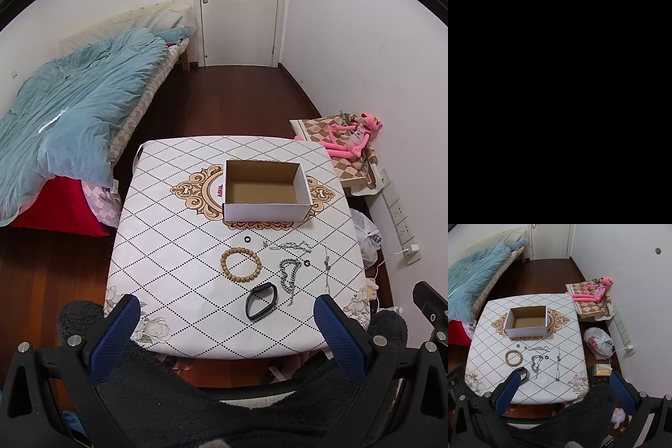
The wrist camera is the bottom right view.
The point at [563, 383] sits 366 mm from the camera.
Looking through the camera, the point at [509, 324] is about 447 mm away.
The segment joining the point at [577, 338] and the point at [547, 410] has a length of 603 mm.
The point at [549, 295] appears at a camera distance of 604 mm.
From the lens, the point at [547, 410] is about 652 mm away.
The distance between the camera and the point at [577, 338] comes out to 464 mm.
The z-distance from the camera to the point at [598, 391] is 340 mm.
